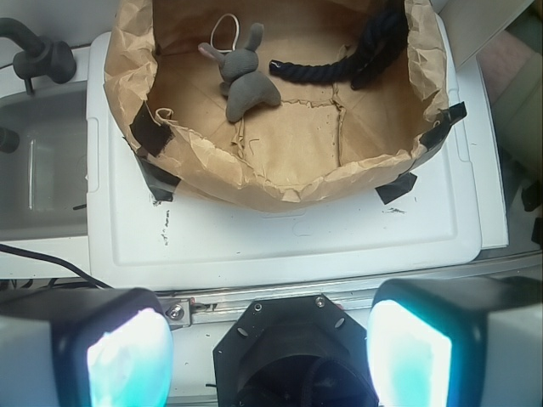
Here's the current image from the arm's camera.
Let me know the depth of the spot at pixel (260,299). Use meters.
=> Around 0.28 m.
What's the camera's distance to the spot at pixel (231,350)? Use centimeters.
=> Looks like 25 cm.
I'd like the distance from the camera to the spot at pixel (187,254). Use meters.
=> About 0.28 m.
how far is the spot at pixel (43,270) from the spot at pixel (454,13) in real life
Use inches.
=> About 21 in.
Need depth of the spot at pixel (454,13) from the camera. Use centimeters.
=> 29 cm, roughly.
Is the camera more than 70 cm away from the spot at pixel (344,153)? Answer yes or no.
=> no
